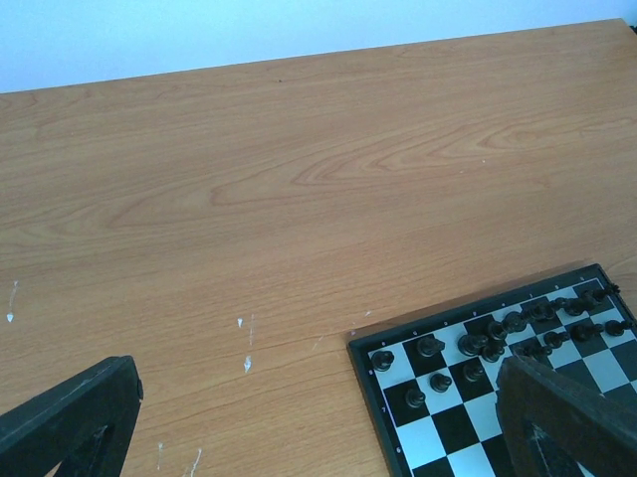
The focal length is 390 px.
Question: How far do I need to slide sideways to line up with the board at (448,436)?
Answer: 10.9 cm to the right

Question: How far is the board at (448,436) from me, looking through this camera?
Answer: about 31.9 cm

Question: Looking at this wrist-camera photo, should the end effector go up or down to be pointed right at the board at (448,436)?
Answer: down

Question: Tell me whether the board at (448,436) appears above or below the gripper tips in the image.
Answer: below

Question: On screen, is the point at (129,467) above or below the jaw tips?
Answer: below

